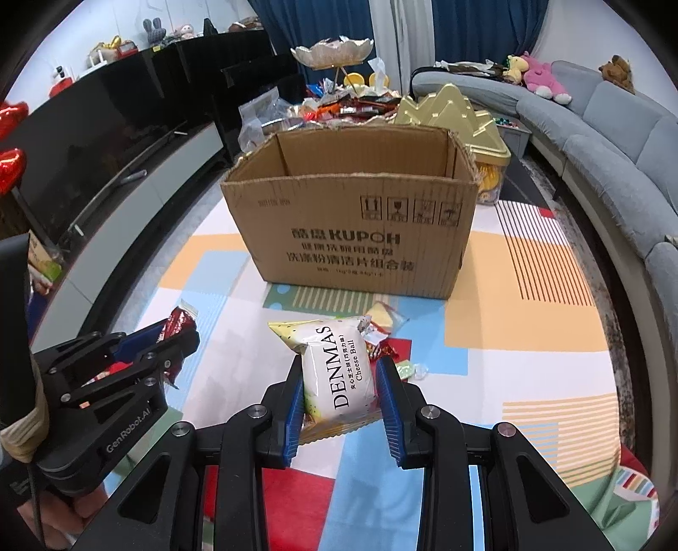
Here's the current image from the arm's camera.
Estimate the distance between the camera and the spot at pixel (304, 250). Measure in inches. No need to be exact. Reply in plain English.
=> Around 10 inches.
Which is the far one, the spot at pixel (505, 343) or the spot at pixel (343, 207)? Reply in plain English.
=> The spot at pixel (505, 343), I'd say.
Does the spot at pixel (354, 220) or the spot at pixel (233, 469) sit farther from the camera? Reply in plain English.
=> The spot at pixel (354, 220) is the more distant one.
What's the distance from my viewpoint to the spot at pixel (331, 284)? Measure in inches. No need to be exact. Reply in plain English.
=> About 12 inches.
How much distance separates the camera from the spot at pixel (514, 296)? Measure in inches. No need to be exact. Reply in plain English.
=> Estimated at 11 inches.
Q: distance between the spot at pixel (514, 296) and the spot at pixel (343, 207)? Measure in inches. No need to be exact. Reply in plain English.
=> ~9 inches
